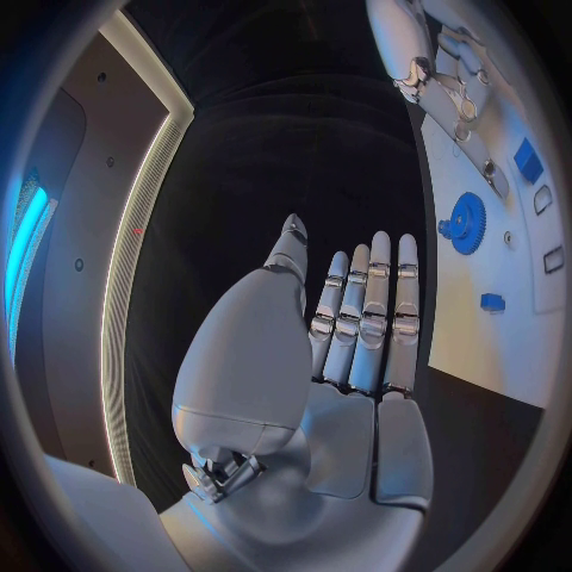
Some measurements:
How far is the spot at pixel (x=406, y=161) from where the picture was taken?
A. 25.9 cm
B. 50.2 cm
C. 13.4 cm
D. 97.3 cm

B. 50.2 cm

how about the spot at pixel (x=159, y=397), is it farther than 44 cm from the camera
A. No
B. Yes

B. Yes

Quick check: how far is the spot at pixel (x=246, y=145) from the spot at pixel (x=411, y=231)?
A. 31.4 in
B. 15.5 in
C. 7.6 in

A. 31.4 in

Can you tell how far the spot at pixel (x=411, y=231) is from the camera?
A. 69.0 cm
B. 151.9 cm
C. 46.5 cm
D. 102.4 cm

C. 46.5 cm

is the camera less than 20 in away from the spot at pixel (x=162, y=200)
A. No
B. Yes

A. No

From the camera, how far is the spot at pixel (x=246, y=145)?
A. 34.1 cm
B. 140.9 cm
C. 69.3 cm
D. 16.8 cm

C. 69.3 cm

